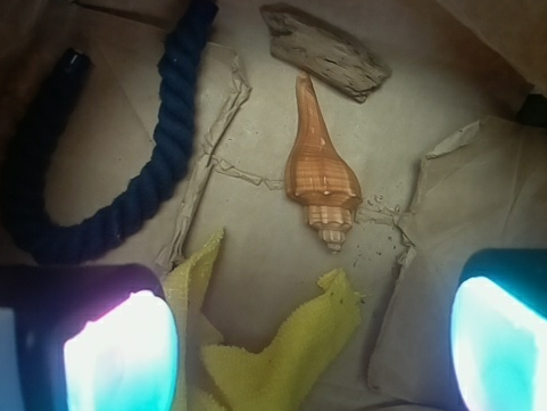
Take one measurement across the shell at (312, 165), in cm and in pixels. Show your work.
Actual size ≈ 2.6 cm
Endpoints: (285, 178), (337, 154)
Size in the image = √((337 - 285)² + (178 - 154)²) = 57 px
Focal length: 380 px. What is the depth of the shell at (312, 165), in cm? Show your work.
Distance from the camera = focal length × actual size / size in the image = 380 × 2.6 / 57 = 17.3 cm
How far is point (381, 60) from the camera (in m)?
0.181
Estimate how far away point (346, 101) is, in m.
0.184
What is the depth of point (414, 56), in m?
0.180
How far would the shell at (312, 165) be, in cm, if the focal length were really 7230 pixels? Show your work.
Distance from the camera = focal length × actual size / size in the image = 7230 × 2.6 / 57 = 329.8 cm
